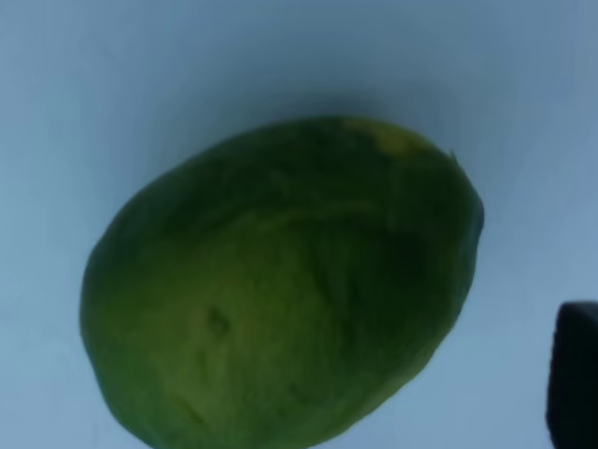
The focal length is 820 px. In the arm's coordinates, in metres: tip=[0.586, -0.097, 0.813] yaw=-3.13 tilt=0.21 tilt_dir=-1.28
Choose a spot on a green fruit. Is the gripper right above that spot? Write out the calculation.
Green fruit: at (267, 293)
Where the gripper would land: (226, 303)
Gap right in the picture ≈ 0.007 m
Gap up in the picture ≈ 0.001 m
Picture right, in the arm's axes = (cos(yaw), sin(yaw)) = (cos(-3.13), sin(-3.13)) = (-1.000, -0.012)
Picture up, in the arm's axes = (-sin(yaw), cos(yaw)) = (0.012, -1.000)
Move = gap right · picture right + gap up · picture up = 0.007 · (-1.000, -0.012) + 0.001 · (0.012, -1.000) = (-0.007, -0.001) m
New position = tip + move = (0.586, -0.097) + (-0.007, -0.001) = (0.579, -0.098) m
Length of the move = √((-0.007)² + (-0.001)²) = 0.007 m
Lined up (within 0.02 m)? 0.007 < 0.02, so yes
